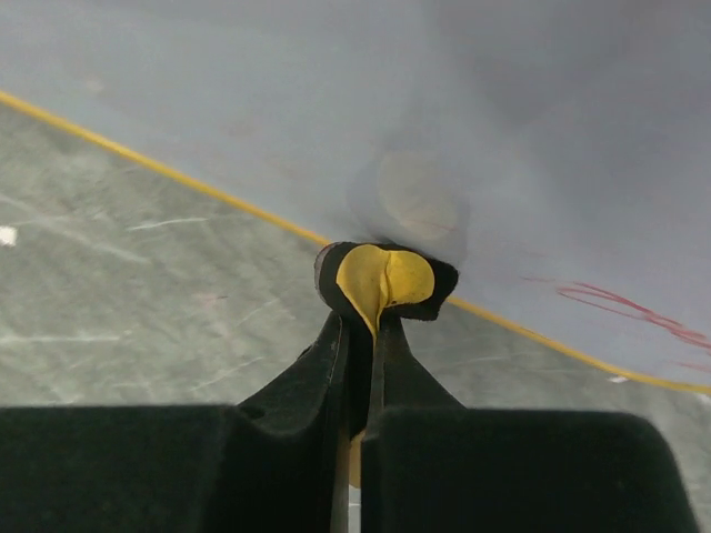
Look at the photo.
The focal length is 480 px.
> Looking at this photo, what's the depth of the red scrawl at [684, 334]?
19.8 cm.
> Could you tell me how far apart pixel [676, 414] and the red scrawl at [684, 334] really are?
Around 4.4 cm.
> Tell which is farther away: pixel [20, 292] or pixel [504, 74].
It would be pixel [20, 292].
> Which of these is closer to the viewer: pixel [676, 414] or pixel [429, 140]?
I'd say pixel [429, 140].
